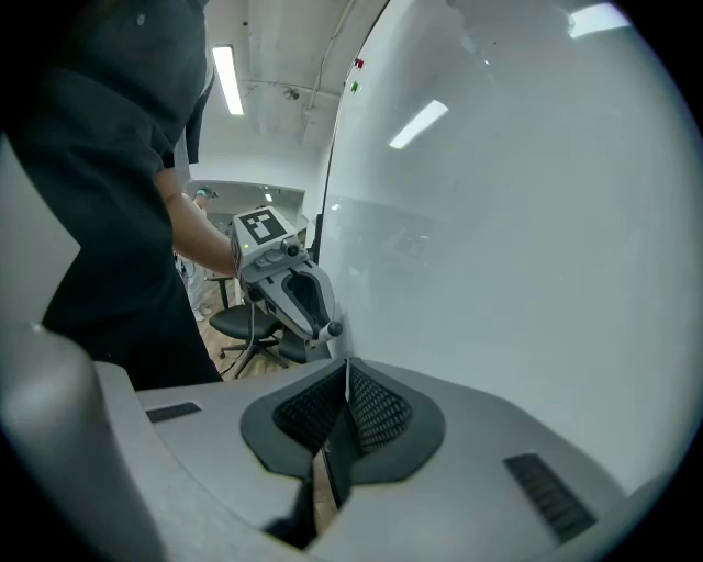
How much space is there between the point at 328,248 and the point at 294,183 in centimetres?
352.7

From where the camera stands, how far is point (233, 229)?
19.4cm

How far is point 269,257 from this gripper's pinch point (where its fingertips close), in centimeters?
16.6

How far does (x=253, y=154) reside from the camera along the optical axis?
257.5cm

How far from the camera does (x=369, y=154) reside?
0.192m

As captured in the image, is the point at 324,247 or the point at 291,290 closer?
the point at 291,290

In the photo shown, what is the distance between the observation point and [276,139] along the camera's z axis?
103.13 inches

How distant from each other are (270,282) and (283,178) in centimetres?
372.9

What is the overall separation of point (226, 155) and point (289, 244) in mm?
4045

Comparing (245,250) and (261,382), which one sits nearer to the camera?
(261,382)

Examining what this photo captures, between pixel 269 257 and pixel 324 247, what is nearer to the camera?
pixel 269 257

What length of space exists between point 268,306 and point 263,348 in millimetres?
1325

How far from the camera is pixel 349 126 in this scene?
0.292 metres

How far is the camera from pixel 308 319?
19.1cm

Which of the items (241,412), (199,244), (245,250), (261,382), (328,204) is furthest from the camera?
(328,204)

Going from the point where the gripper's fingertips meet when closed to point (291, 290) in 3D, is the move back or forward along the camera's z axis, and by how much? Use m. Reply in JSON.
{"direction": "forward", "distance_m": 0.124}

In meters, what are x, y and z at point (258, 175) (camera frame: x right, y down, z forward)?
(-1.885, -2.118, 2.781)

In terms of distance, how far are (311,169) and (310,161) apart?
0.172m

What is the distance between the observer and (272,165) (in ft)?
9.222

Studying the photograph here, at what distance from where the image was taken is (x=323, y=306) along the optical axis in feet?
0.708

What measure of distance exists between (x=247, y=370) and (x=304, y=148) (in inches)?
155.07

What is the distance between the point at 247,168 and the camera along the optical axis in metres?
2.646

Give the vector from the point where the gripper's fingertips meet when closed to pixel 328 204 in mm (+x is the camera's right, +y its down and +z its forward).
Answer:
(-57, -262, 331)

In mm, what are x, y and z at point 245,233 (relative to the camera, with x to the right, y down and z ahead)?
(-136, -59, 188)

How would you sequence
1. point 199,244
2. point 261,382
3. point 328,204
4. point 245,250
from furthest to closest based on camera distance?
point 328,204 → point 199,244 → point 245,250 → point 261,382

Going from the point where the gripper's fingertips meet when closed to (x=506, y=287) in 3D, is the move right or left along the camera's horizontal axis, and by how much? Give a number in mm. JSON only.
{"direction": "right", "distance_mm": 71}

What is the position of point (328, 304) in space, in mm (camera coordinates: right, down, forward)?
(-31, 34, 221)
